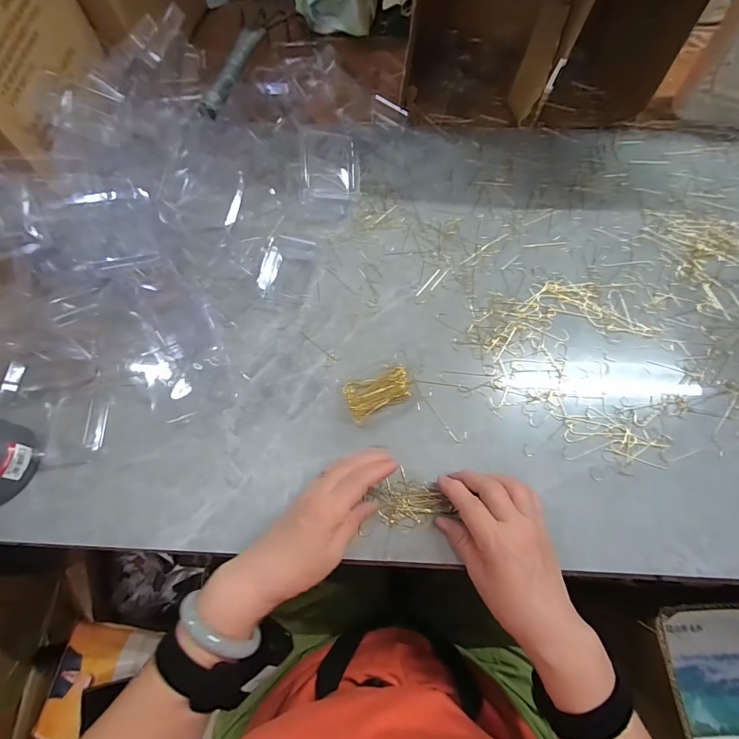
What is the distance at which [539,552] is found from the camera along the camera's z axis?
303mm

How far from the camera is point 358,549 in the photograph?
348 millimetres

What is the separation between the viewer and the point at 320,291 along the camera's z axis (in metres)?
0.480

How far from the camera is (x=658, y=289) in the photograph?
0.472 metres

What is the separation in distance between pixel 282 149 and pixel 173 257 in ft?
0.726

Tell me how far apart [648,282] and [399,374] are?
33.6cm

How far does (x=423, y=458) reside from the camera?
1.286ft

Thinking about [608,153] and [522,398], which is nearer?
[522,398]

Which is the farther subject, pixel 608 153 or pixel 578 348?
pixel 608 153

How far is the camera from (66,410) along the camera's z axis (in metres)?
0.426

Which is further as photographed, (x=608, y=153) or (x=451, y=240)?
(x=608, y=153)

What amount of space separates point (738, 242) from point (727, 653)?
0.576 m

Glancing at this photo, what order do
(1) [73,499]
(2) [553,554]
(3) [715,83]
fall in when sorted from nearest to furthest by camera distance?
(2) [553,554] → (1) [73,499] → (3) [715,83]

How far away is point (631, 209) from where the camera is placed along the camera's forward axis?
0.534m

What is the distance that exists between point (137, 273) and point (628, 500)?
1.877 ft

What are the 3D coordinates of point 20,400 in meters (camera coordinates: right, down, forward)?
(-0.374, 0.034, 0.425)

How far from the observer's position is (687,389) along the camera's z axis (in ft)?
1.352

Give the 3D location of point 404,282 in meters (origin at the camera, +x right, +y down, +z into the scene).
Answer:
(0.044, -0.105, 0.482)

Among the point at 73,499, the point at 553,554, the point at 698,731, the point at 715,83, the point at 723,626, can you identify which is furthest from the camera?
the point at 715,83

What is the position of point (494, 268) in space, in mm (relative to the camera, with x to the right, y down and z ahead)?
(156, -124, 489)

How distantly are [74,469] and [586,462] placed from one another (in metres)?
0.517

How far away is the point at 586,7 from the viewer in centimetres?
48.4

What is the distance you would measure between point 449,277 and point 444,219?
9.2 cm
